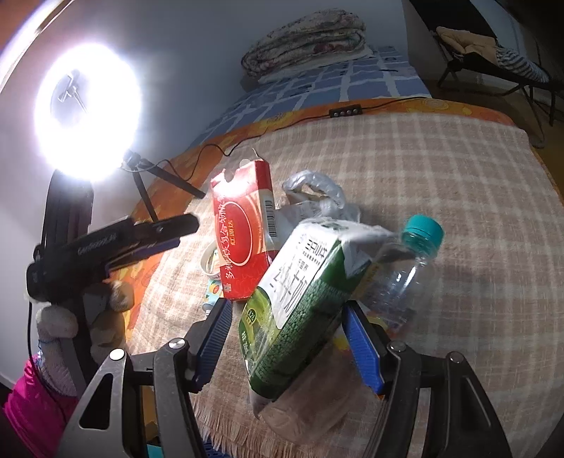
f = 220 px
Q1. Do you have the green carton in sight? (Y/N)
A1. Y

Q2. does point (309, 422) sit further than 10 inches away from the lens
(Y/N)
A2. N

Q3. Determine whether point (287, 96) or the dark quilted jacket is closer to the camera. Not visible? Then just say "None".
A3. None

